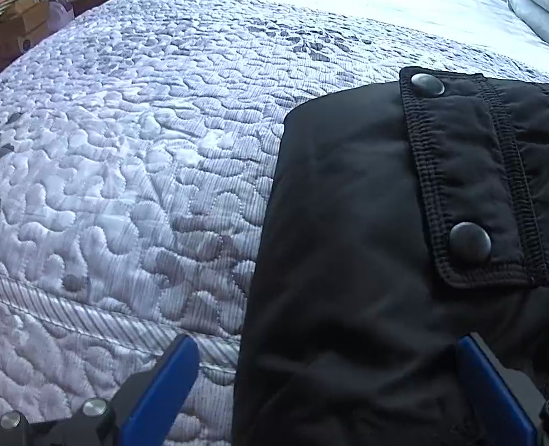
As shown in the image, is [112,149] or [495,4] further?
[495,4]

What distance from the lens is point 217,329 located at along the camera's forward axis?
6.50 inches

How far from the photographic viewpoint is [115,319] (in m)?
0.163

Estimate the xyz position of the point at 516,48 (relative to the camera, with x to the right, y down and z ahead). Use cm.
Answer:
(58.2, -46.4, 61.4)

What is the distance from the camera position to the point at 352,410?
0.092 metres

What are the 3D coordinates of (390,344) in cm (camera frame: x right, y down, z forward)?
(3.7, 3.9, 10.0)

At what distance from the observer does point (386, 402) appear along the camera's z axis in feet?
0.297

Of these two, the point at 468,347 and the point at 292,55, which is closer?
the point at 468,347

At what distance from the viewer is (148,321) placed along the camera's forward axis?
164mm

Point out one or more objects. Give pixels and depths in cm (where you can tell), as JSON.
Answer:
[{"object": "quilted bedspread", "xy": [91, 172], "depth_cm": 22.3}, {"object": "black pants", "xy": [436, 271]}]

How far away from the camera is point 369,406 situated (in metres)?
0.091

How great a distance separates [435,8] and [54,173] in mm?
924

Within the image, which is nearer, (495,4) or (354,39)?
(354,39)

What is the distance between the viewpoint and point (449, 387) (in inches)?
3.60

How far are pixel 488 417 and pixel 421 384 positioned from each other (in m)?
0.025

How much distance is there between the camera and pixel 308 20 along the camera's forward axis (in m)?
0.482

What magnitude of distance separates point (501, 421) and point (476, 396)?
1.7cm

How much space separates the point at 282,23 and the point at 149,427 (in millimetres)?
518
